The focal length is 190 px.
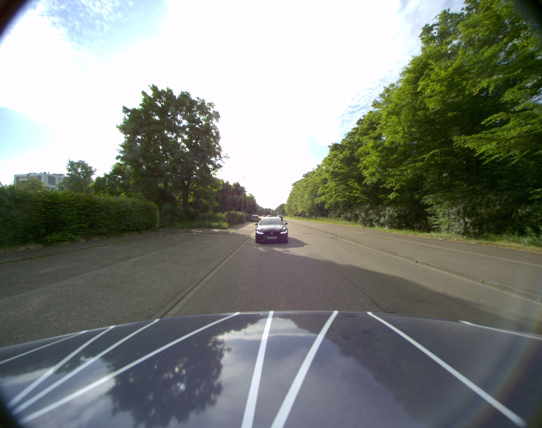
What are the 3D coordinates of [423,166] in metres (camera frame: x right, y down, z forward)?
(8.90, -2.93, 11.23)

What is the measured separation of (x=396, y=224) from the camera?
15666mm

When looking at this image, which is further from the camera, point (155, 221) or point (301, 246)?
point (155, 221)

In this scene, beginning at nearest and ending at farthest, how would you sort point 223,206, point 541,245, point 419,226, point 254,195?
point 541,245 < point 419,226 < point 223,206 < point 254,195

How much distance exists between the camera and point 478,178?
1209cm

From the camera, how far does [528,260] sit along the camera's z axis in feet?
22.8

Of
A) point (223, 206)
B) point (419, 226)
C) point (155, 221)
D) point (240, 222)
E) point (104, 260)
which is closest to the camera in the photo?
point (104, 260)

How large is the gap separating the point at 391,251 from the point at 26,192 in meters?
15.4

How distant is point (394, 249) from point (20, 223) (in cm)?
1553

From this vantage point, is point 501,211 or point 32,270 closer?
point 32,270

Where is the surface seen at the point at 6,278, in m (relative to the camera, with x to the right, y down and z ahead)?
(-6.33, 1.49, 4.53)

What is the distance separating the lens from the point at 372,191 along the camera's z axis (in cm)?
2278

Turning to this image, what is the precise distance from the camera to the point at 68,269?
541 centimetres

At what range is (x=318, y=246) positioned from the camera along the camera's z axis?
11.8 meters

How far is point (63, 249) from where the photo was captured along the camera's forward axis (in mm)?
7634

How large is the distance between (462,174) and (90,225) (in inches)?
802

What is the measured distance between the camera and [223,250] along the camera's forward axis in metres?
9.05

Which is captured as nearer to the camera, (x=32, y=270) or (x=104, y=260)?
(x=32, y=270)

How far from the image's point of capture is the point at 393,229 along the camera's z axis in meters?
16.2

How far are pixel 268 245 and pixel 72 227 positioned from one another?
9000 mm

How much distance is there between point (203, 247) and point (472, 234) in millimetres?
13617

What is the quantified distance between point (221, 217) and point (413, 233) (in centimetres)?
1850

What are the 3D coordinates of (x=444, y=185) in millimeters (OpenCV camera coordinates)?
(11158, -1955, 12318)
